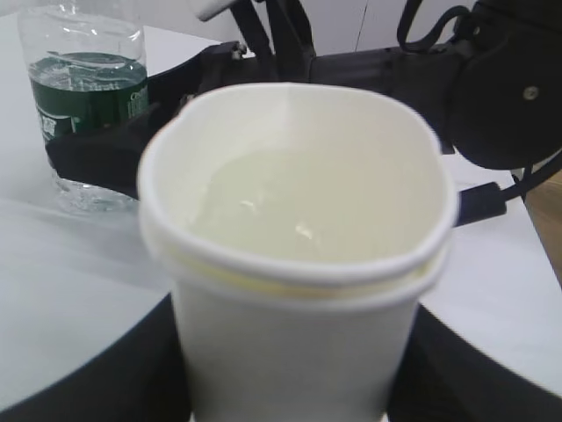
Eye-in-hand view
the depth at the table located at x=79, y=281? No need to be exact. About 21 centimeters
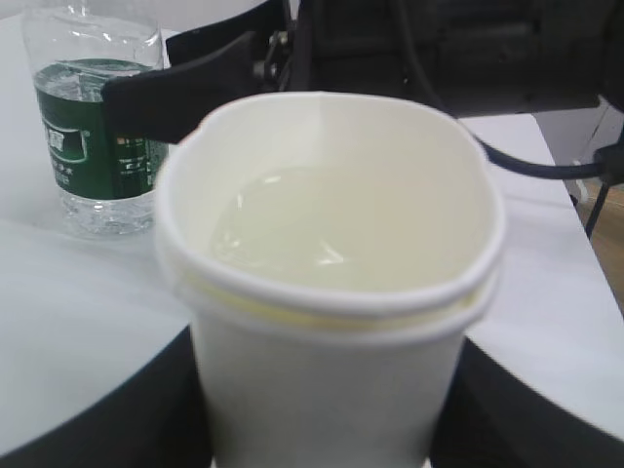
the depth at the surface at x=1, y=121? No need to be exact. About 33 centimeters
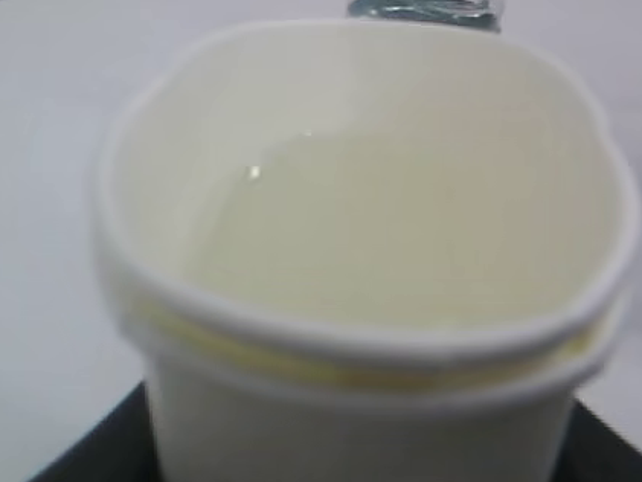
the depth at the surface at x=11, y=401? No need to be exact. About 21 centimeters
